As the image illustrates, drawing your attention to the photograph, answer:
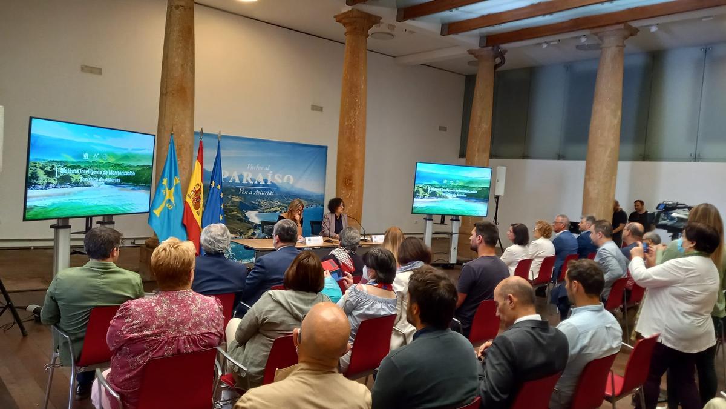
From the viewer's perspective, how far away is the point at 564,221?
21.8ft

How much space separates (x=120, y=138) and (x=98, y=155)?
1.15 feet

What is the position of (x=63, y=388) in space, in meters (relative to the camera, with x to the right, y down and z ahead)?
(-1.98, 1.21, 3.34)

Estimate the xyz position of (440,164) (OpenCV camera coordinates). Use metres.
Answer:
(1.34, -0.69, 8.78)

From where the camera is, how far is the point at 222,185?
908cm

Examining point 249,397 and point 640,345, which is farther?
point 640,345

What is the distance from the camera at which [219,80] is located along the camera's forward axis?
9.09 m

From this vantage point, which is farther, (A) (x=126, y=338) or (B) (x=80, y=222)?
(B) (x=80, y=222)

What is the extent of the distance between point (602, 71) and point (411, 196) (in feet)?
17.6

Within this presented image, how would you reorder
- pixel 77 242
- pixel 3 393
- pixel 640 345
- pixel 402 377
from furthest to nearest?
pixel 77 242 > pixel 3 393 > pixel 640 345 > pixel 402 377

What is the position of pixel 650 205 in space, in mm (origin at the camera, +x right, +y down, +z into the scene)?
(5566, 12, 9805)

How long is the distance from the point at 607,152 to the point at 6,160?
923 centimetres

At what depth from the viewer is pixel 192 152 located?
6.43m

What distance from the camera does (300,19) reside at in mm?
9391

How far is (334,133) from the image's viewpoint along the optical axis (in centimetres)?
1091

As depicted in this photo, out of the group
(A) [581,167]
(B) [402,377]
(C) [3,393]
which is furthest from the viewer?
(A) [581,167]

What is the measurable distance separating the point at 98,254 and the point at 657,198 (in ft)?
32.6

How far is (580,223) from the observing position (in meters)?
6.99

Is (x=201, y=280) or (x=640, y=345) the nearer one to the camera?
(x=640, y=345)

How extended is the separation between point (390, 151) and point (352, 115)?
13.1 feet

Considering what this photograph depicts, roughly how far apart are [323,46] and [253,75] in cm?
183

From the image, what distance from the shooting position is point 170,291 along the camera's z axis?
2.23 m

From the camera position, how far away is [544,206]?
11.6 meters
